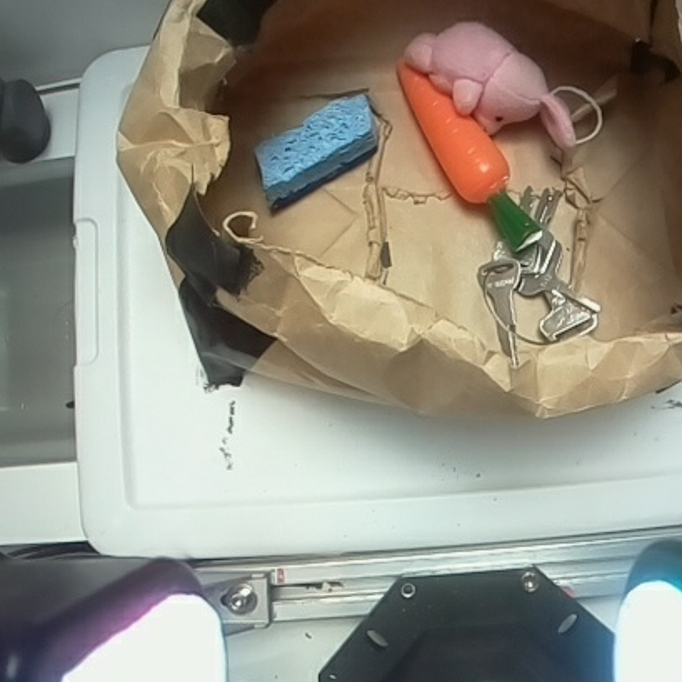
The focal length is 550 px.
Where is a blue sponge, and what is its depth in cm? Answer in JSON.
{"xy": [319, 145], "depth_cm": 28.7}
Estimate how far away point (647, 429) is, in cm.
29.1
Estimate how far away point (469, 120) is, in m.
0.289
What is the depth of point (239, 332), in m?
0.241
